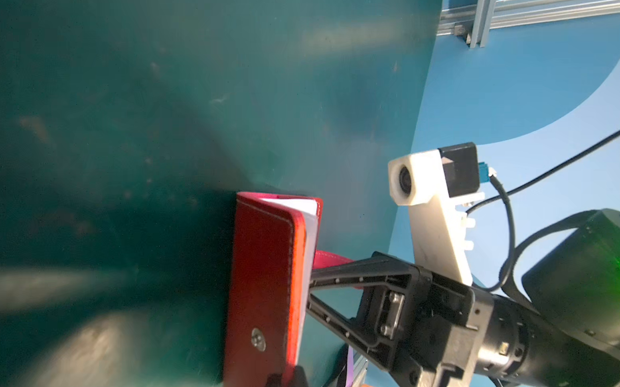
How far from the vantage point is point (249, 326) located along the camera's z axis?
11.0cm

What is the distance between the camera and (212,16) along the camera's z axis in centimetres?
10.0

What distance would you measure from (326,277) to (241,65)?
0.399 feet

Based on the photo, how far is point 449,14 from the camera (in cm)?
60.6

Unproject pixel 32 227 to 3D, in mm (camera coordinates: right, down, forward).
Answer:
(-70, 8, 60)

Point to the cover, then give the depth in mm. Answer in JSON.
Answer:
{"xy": [261, 287], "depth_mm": 102}

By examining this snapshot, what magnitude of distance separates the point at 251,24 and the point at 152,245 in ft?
0.312

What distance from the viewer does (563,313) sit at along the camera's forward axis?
16.8 centimetres

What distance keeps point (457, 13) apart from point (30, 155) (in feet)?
2.384

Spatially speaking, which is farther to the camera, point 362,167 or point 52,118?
point 362,167

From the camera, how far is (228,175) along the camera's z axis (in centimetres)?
12.1

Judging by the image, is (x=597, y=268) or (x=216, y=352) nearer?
(x=216, y=352)

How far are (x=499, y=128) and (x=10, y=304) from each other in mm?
710

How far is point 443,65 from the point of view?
2.062ft

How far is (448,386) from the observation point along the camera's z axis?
0.480 feet

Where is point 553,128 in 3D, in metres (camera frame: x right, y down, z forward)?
(0.451, -0.110, 0.561)

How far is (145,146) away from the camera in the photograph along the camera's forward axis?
0.274ft

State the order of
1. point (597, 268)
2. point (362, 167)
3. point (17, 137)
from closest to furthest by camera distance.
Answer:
point (17, 137)
point (597, 268)
point (362, 167)
